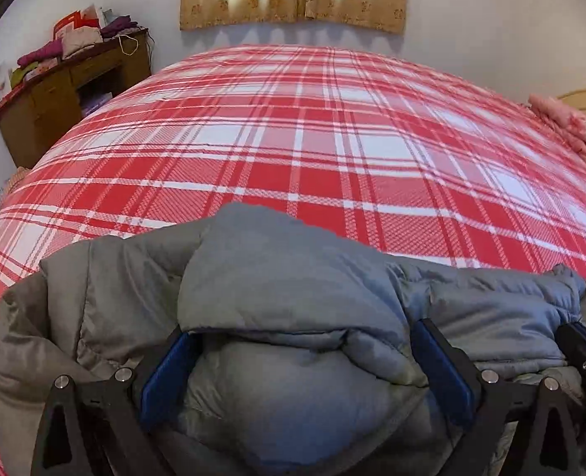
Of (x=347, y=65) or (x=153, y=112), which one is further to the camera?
(x=347, y=65)

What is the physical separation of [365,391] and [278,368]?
3.0cm

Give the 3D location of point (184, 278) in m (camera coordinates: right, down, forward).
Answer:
(-0.041, 0.015, 0.089)

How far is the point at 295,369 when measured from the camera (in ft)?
0.23

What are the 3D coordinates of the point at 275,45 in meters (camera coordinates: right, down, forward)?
(-0.075, -0.720, 0.758)

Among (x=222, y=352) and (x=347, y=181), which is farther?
(x=347, y=181)

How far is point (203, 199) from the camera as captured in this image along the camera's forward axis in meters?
0.18

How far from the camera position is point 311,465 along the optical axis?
2.26 inches

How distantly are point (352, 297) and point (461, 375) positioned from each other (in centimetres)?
4.7

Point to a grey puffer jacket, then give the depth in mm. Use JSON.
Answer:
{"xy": [282, 275], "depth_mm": 85}

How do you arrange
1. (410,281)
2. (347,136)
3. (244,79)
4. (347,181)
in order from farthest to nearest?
(244,79) > (347,136) > (347,181) > (410,281)

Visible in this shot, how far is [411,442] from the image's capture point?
0.07 meters

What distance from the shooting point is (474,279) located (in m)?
0.11

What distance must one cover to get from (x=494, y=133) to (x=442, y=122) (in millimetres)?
140

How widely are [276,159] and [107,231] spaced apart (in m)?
0.15

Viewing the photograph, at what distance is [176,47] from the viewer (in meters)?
1.42

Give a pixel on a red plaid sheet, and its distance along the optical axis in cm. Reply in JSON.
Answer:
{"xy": [302, 147], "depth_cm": 22.5}

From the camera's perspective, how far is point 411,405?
0.07 meters

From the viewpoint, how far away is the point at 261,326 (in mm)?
74
